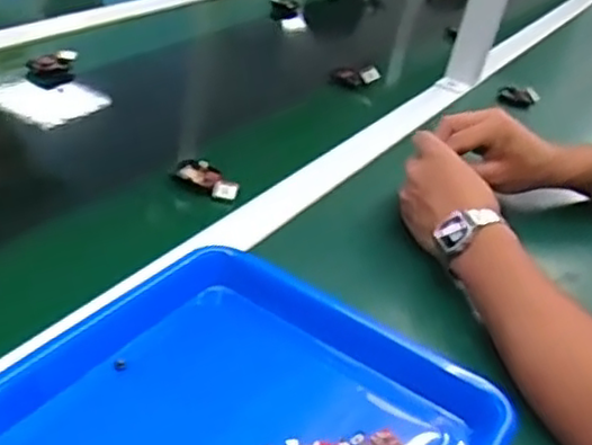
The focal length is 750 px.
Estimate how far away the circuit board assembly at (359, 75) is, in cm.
97.9
